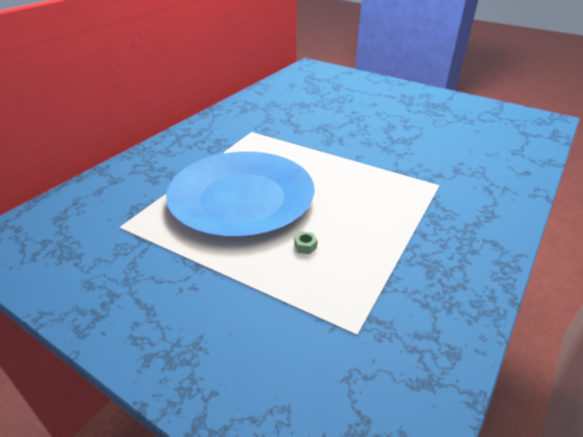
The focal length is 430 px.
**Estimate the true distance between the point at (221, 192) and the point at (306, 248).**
~21 centimetres

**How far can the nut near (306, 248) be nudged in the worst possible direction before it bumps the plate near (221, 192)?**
~2 centimetres

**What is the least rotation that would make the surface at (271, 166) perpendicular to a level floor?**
~68°

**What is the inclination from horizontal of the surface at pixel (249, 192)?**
~0°

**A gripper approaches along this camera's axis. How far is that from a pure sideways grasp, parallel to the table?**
~39°

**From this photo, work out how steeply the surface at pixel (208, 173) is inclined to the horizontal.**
~21°

